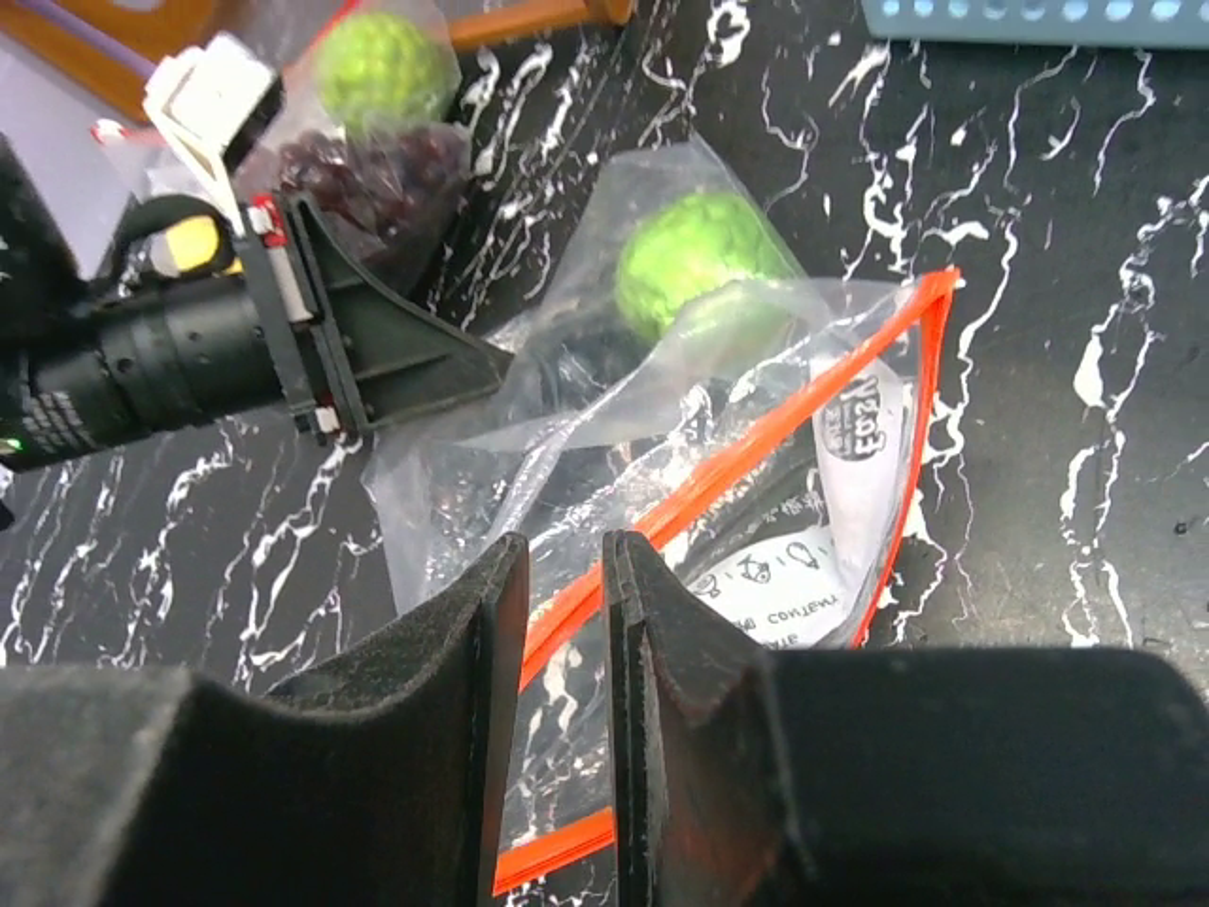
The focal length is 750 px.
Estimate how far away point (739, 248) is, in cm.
27.6
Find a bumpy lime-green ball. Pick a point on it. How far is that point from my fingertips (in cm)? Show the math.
Where the fingertips would meet: at (565, 544), depth: about 14.9 cm
Bumpy lime-green ball: at (384, 76), depth: about 42.7 cm
Ahead = object depth - fingertip depth = 42.7 - 14.9 = 27.8 cm
Right of the fingertips: about -12.0 cm
Down from the fingertips: about -23.9 cm
Straight-line distance = sqrt(ahead^2 + right^2 + down^2) = sqrt(27.8^2 + (-12.0)^2 + (-23.9)^2) = 38.6 cm
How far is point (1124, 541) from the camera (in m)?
0.24
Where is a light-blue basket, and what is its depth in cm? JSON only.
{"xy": [964, 27], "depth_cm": 31.6}
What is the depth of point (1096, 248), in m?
0.28
